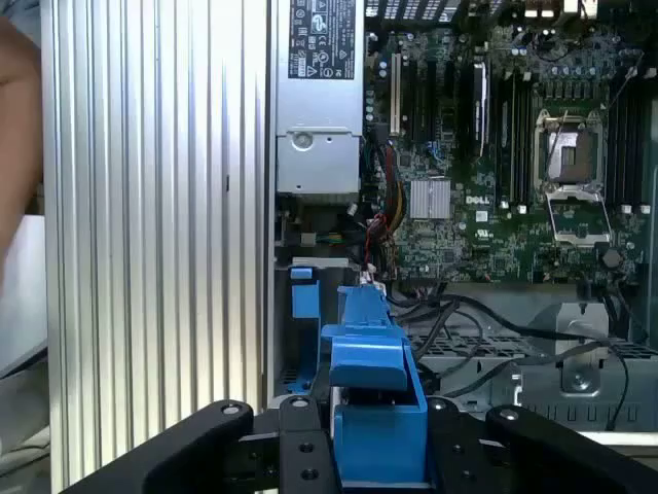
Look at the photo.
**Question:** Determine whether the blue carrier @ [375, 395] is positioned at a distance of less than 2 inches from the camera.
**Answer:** No

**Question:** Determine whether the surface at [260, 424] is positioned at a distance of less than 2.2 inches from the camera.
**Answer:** No

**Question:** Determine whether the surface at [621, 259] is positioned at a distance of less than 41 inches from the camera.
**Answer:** Yes

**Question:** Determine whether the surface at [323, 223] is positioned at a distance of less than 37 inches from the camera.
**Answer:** Yes

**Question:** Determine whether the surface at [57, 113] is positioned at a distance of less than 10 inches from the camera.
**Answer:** No

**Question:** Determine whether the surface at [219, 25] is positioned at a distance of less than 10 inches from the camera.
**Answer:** No

